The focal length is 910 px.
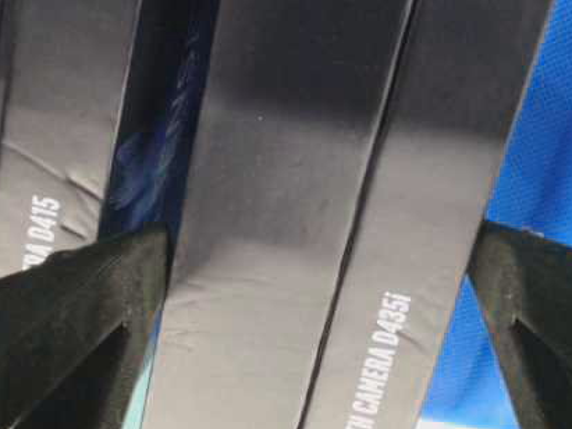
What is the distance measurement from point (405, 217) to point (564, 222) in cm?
8.5

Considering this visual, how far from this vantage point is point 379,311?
0.155 meters

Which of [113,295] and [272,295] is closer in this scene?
[113,295]

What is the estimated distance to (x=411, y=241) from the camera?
148 mm

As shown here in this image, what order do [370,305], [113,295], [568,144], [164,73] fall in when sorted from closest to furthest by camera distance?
[113,295], [370,305], [164,73], [568,144]

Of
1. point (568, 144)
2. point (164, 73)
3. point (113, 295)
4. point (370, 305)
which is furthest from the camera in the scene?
point (568, 144)

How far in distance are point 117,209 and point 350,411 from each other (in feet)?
0.194

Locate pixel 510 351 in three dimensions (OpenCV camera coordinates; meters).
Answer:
(0.035, 0.022, 0.141)

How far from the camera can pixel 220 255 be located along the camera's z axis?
0.501 feet

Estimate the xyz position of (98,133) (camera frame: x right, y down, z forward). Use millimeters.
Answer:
(-33, -14, 161)

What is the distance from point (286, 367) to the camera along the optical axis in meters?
0.161

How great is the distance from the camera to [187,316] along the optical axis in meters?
0.159

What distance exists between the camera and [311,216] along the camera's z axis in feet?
0.485

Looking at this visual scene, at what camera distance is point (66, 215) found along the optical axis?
16.9 centimetres

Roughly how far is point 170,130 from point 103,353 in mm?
79

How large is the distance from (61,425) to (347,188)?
5.6 cm

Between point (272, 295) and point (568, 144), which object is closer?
point (272, 295)

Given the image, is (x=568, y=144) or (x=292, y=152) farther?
(x=568, y=144)

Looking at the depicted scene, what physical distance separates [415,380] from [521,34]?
64 mm

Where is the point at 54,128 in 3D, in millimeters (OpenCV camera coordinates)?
(-41, -15, 162)

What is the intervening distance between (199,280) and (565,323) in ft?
0.205

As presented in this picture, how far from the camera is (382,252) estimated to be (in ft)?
0.490

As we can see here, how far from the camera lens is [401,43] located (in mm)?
134
